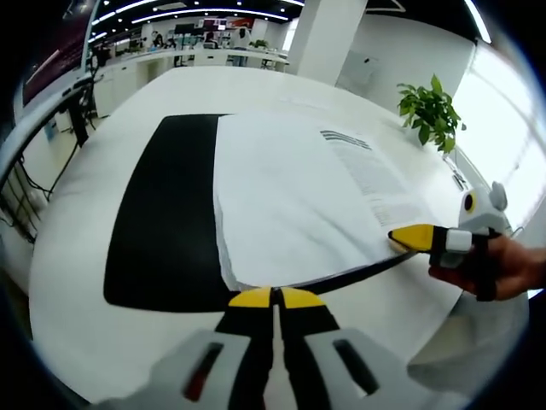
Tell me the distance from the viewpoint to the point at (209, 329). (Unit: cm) It's about 10.2 cm away.
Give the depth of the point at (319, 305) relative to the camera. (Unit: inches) Close to 3.3 in.
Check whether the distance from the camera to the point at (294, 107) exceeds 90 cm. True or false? False
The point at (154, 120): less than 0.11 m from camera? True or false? False
